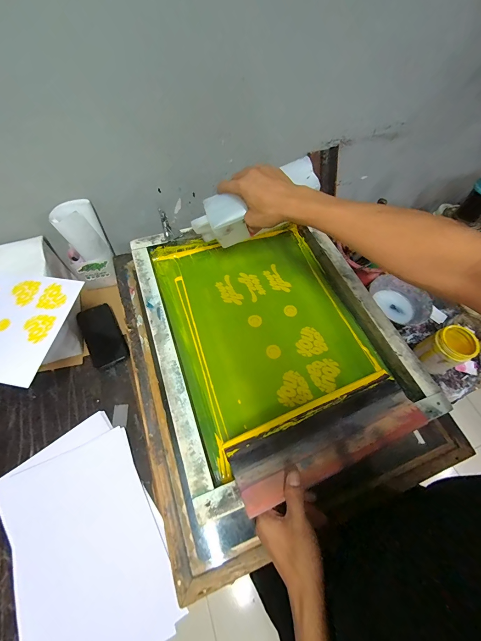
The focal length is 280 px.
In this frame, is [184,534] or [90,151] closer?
[184,534]

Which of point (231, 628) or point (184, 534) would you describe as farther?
point (231, 628)

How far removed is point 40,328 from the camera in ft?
1.659

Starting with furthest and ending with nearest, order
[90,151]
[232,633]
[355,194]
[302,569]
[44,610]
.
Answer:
[232,633] → [355,194] → [90,151] → [44,610] → [302,569]

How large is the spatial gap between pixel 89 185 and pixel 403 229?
65.2cm

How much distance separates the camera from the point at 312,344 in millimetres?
511

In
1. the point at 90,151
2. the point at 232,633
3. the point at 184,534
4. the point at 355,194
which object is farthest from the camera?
the point at 232,633

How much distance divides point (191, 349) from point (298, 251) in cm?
33.0

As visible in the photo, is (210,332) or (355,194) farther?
(355,194)

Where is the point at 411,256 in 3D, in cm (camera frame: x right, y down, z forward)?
(19.7, -7.3, 31.9)

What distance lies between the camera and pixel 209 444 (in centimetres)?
41.1

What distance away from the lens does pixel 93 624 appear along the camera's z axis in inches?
17.74

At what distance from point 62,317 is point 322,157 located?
688 millimetres

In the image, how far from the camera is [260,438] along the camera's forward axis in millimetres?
376

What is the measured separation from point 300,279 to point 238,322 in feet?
0.562

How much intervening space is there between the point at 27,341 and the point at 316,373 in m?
0.515

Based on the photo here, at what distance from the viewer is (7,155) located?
1.837ft

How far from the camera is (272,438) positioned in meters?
0.376

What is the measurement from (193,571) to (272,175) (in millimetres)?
559

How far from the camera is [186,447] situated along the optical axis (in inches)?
14.74

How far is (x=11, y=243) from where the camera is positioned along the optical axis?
587 mm

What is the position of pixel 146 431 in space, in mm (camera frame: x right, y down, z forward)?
(-150, 178, 443)

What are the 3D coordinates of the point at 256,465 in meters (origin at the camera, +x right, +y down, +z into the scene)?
(0.021, 0.186, 0.354)
